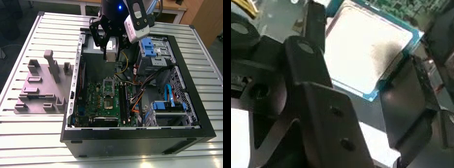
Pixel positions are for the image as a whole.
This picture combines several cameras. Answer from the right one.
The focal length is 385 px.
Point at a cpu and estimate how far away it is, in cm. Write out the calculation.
Position in the image: (371, 46)
Endpoints: (340, 84), (377, 15)
Size in pixels = sqrt((377 - 340)^2 + (84 - 15)^2) = 78 px
Real size: about 3.2 cm
Distance from the camera = focal length * real size / size in pixels = 385 * 3.2 / 78 = 15.8 cm
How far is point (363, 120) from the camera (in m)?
0.237
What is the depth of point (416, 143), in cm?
12.5
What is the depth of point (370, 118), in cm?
24.4
